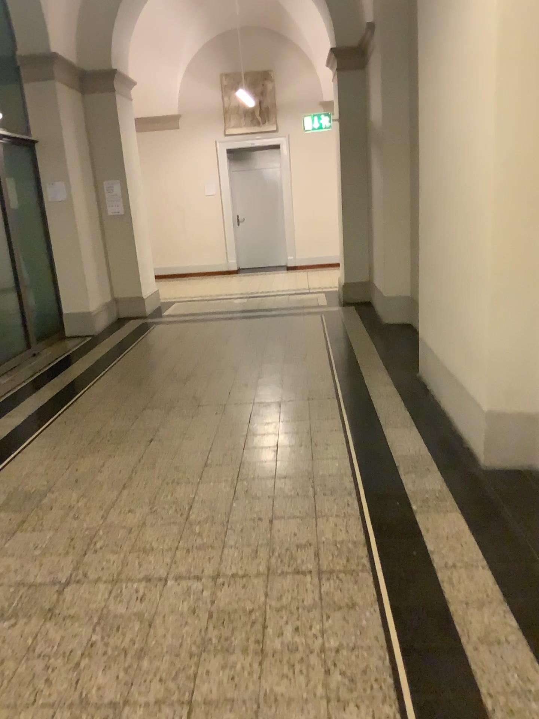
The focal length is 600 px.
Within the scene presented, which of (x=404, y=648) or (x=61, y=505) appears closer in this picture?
(x=404, y=648)

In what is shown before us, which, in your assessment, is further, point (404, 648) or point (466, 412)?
point (466, 412)

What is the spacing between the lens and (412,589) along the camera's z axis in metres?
2.18

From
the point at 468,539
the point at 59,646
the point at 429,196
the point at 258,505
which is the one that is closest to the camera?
the point at 59,646

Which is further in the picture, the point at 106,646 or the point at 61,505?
the point at 61,505

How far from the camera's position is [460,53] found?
3000 mm

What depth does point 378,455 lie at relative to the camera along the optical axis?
130 inches

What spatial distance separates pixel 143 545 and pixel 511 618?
1485mm

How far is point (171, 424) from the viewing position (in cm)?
400

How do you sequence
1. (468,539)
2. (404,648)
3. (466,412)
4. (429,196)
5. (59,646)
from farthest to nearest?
1. (429,196)
2. (466,412)
3. (468,539)
4. (59,646)
5. (404,648)

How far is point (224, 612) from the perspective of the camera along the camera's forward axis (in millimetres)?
2129

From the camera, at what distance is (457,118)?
313cm

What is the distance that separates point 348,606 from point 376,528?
534mm

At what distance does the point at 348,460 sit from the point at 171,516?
1.01 metres

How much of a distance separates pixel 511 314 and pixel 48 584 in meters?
2.31

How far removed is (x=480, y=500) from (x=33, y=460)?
8.28 feet

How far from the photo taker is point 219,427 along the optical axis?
3.88m

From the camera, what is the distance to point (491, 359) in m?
2.92

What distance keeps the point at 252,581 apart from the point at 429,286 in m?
2.57

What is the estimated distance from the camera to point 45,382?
4.99 meters

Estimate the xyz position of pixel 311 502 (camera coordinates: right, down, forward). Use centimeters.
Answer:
(21, 72, 284)

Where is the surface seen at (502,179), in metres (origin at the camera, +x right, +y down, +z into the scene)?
(1.04, -0.76, 2.66)

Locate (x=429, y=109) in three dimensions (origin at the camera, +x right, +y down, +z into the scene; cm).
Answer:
(103, -154, 381)
